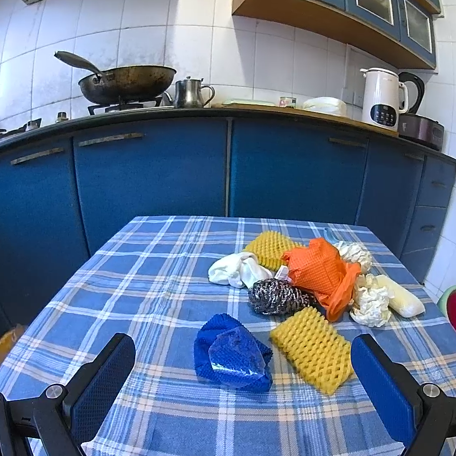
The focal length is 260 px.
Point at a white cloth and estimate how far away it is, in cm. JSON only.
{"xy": [235, 270], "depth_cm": 32.0}
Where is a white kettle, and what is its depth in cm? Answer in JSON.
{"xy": [381, 110], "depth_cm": 80.1}
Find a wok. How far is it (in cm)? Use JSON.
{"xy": [124, 84], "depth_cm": 53.2}
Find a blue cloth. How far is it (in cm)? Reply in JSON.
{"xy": [219, 322], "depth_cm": 24.1}
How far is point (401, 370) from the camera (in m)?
0.077
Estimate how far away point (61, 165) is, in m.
0.452
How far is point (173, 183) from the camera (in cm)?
58.4
